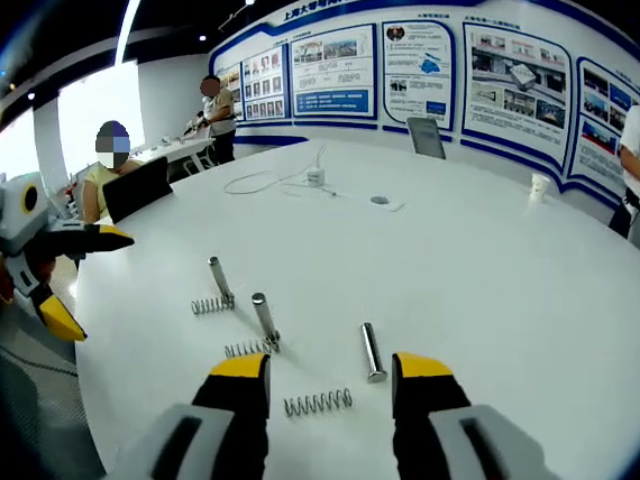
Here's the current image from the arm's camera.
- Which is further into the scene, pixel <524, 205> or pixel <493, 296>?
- pixel <524, 205>
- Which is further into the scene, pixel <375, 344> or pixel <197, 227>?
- pixel <197, 227>
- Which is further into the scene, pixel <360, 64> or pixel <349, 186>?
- pixel <360, 64>
